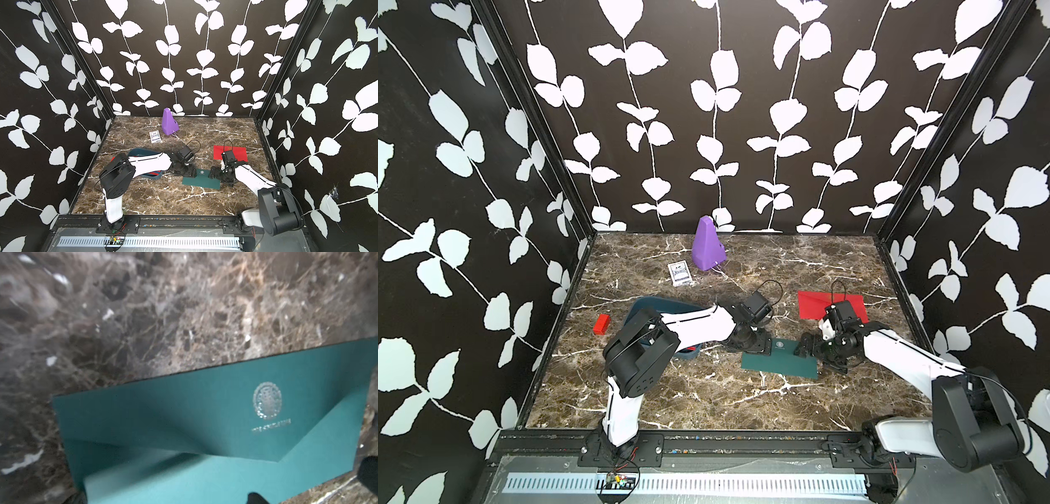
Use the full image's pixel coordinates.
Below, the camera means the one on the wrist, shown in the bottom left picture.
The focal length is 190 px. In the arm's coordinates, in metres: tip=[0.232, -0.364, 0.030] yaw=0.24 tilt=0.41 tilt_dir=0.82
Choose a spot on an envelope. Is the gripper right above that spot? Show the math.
Envelope: pixel (203, 409)
Where the gripper would land: (152, 481)
Error right in the picture: about 0.030 m
Error up in the picture: about 0.037 m
Picture right, in the arm's axes = (cos(yaw), sin(yaw)) = (cos(0.24), sin(0.24)) = (0.971, 0.238)
Picture up, in the arm's axes = (-sin(yaw), cos(yaw)) = (-0.238, 0.971)
Move = error right * picture right + error up * picture up = 0.030 * (0.971, 0.238) + 0.037 * (-0.238, 0.971) = (0.020, 0.043) m
Goal = tip + move = (0.232, -0.364) + (0.020, 0.043) = (0.252, -0.321) m
Length of the move = sqrt(0.020^2 + 0.043^2) = 0.047 m
Lined up (within 0.02 m)? 0.047 >= 0.02, so no
